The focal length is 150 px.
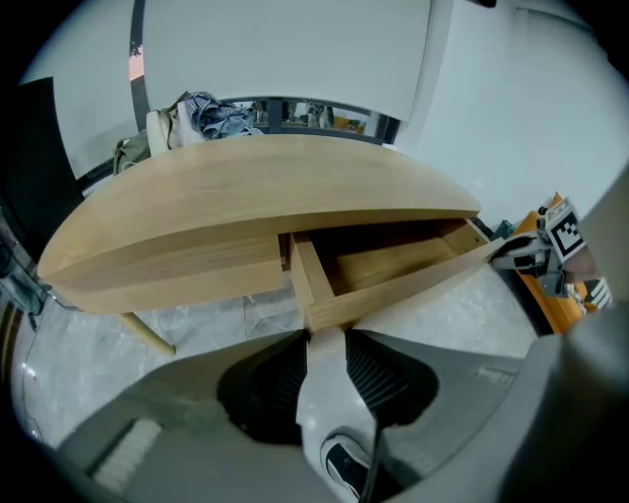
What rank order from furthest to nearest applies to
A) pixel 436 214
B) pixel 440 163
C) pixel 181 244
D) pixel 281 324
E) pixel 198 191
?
pixel 440 163 → pixel 281 324 → pixel 436 214 → pixel 198 191 → pixel 181 244

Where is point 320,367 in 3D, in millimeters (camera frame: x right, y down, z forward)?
(16, 334, 378)

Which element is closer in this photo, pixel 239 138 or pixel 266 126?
pixel 239 138

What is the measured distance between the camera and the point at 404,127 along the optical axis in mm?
845

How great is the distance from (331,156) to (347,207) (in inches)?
6.76

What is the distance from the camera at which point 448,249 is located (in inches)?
9.98

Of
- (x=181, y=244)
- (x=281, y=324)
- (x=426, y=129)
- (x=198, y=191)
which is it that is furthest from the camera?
(x=426, y=129)

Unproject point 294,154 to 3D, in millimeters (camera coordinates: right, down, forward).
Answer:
(-33, -155, 220)

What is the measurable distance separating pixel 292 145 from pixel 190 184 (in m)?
0.224

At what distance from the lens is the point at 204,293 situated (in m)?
0.163

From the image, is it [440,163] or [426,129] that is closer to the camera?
[426,129]

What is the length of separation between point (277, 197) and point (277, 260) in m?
0.071

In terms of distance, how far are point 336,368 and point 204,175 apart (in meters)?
0.525

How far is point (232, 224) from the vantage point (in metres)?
0.091

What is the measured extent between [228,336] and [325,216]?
50.7 cm

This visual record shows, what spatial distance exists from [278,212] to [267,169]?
3.84 inches

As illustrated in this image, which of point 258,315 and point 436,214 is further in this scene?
point 258,315

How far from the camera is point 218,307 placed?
47.0cm

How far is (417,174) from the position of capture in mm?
247

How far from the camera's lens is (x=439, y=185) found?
22.2cm

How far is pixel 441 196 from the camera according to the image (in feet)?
0.579

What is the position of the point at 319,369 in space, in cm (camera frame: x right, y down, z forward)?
(1.3, 33.8, 37.3)

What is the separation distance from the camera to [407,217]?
13.5 centimetres
